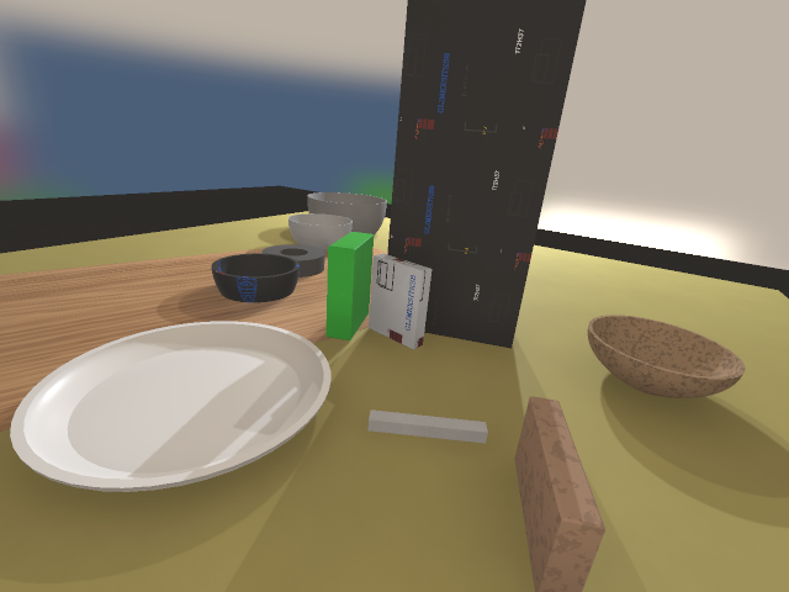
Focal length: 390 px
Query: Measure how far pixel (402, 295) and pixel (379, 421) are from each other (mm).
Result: 109
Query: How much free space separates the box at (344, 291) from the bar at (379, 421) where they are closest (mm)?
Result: 93
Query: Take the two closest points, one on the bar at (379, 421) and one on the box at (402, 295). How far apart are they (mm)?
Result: 85
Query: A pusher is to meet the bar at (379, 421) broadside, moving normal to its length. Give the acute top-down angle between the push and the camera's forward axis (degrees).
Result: 3
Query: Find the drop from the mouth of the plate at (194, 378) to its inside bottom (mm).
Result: 11
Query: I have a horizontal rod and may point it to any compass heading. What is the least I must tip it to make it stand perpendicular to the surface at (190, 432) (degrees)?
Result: 90
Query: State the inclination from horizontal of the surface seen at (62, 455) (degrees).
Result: 28
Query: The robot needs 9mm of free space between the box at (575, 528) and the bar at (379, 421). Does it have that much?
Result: Yes.
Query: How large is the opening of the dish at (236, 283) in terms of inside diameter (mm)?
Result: 73
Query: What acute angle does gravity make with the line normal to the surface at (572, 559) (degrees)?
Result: 90
